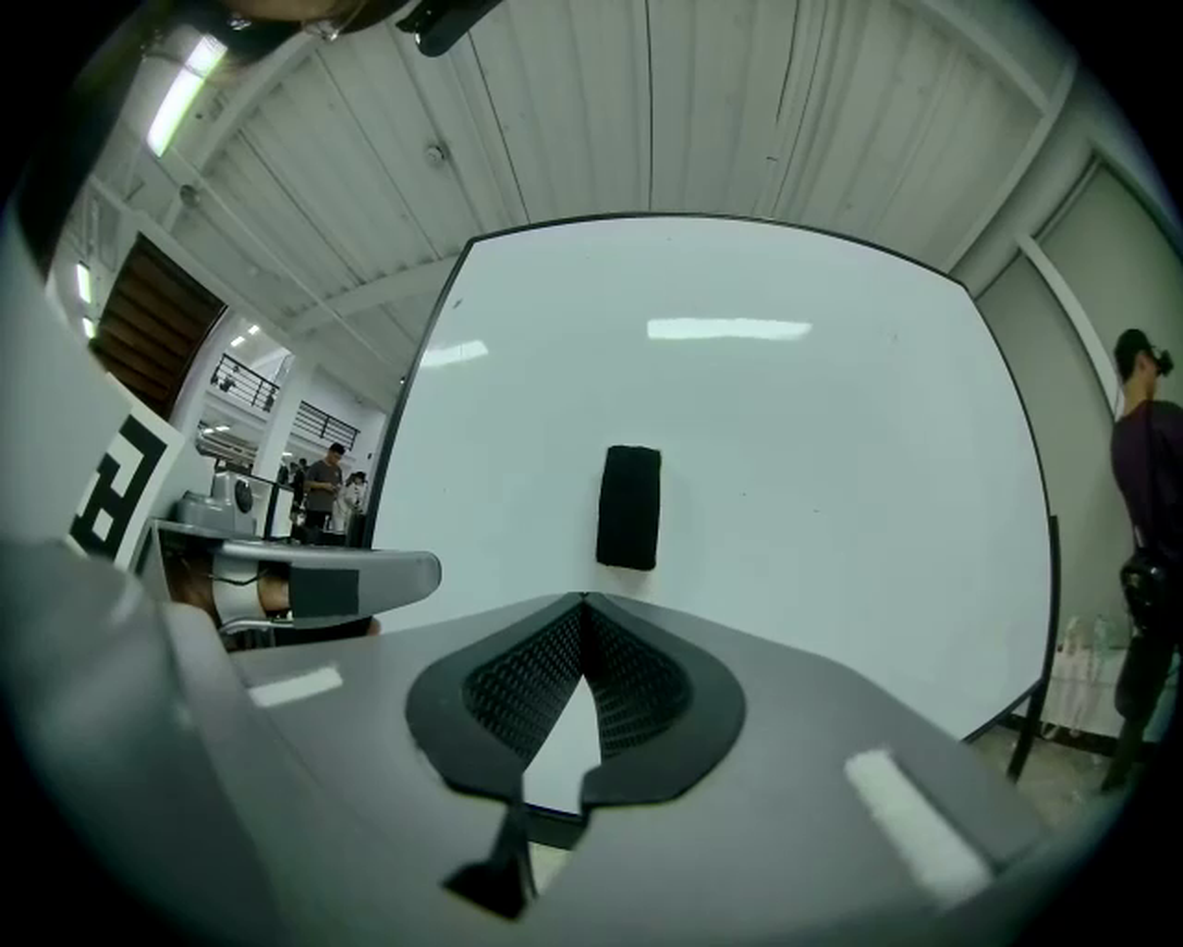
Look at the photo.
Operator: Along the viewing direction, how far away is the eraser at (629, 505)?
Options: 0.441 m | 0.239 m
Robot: 0.239 m
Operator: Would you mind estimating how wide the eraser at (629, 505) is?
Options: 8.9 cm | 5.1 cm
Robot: 5.1 cm
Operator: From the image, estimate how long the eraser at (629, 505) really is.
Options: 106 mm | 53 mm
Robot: 106 mm
